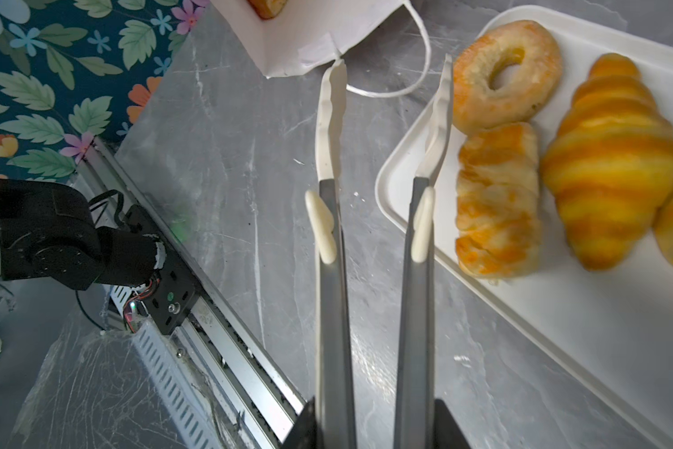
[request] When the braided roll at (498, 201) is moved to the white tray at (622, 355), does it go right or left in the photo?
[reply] right
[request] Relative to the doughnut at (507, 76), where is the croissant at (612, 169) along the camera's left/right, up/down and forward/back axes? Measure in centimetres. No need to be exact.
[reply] right by 3 centimetres, then down by 9 centimetres, then back by 7 centimetres
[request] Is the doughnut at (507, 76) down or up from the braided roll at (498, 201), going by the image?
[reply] up
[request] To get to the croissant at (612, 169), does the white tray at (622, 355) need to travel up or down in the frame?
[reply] up
